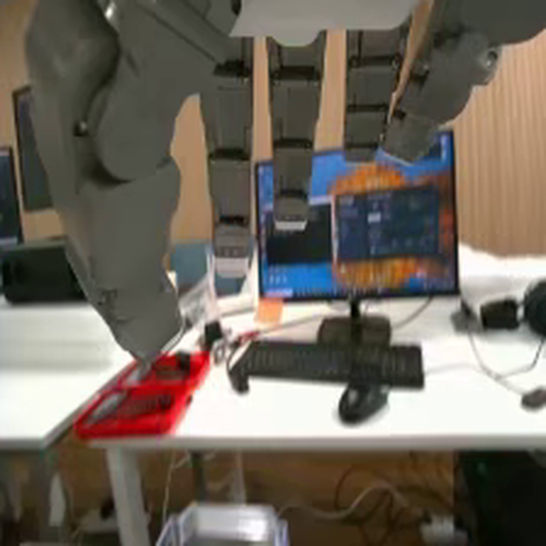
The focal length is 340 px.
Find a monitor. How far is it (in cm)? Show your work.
Pixel: (386, 225)
Edges: (259, 221), (454, 213)
Span in pixels = √((454 − 259)² + (221 − 213)²) = 195 px
Physical span ≈ 52.7 cm
Depth = focal length × physical span ÷ span in pixels = 340 × 52.7 ÷ 195 = 91.9 cm
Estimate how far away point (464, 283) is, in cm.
90.6
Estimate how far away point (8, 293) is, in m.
1.038
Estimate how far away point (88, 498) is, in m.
1.735
